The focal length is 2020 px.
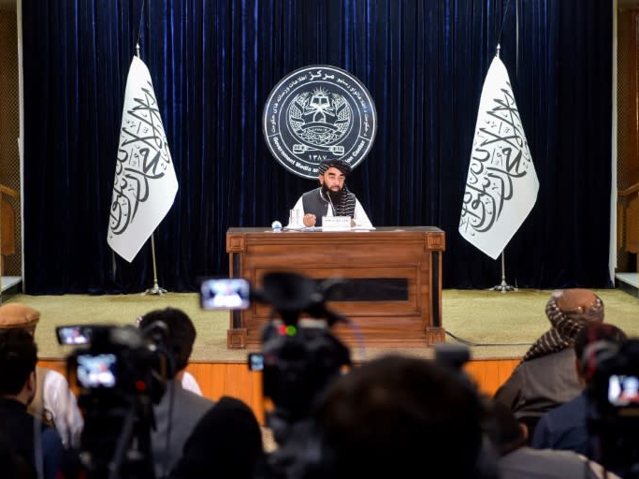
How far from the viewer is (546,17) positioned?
17.2 meters

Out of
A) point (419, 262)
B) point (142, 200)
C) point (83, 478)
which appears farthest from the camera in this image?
point (142, 200)

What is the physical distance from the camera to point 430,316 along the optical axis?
11.6 meters

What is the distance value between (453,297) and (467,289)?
1.06 meters

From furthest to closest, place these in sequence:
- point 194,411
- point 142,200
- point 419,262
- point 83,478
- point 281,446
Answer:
point 142,200
point 419,262
point 194,411
point 83,478
point 281,446

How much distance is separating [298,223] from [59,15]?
4843 millimetres

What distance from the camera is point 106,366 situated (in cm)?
367

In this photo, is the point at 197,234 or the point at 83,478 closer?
the point at 83,478

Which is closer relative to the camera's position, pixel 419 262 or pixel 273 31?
pixel 419 262

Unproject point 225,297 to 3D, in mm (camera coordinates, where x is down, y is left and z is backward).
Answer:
(103, 169, -3610)

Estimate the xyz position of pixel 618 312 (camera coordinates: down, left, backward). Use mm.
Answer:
(525, -2166, -14597)

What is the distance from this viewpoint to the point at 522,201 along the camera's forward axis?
15.7 m

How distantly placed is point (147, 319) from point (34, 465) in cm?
53

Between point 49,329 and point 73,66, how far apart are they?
4373 millimetres

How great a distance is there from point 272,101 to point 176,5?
1156mm

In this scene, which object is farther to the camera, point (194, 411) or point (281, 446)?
point (194, 411)

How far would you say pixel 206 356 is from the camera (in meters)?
10.8

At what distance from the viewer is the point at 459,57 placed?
1706 centimetres

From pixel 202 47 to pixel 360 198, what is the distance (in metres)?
1.87

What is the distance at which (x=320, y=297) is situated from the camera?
308 cm

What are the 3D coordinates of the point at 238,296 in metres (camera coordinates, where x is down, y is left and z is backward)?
(0.10, 0.14, -3.54)

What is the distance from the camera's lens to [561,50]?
1726cm

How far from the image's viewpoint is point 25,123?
17.1 m
